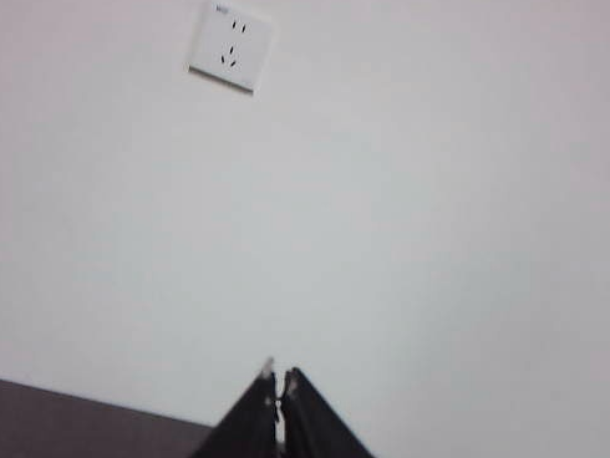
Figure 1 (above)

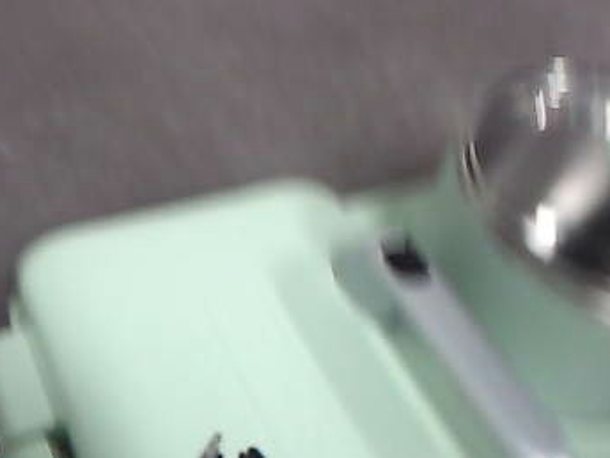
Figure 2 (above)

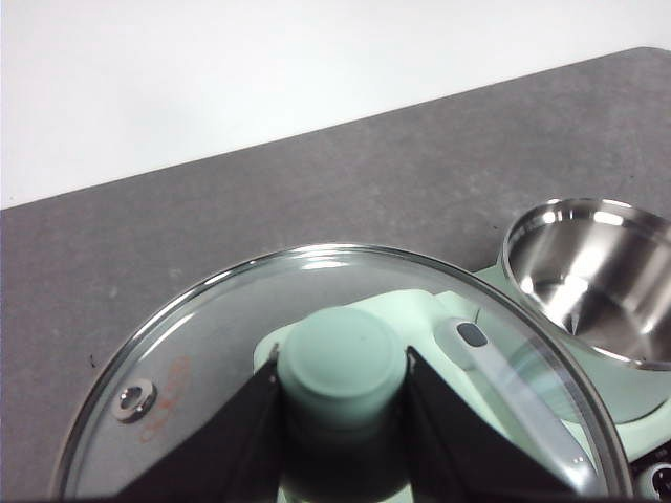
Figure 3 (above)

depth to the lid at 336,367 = 0.098 metres.
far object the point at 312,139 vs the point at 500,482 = The point at 312,139.
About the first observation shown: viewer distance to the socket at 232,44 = 0.712 metres.
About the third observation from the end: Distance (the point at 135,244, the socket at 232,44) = 0.283 metres.
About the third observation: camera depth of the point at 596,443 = 0.139 metres.
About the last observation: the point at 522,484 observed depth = 0.068 metres.
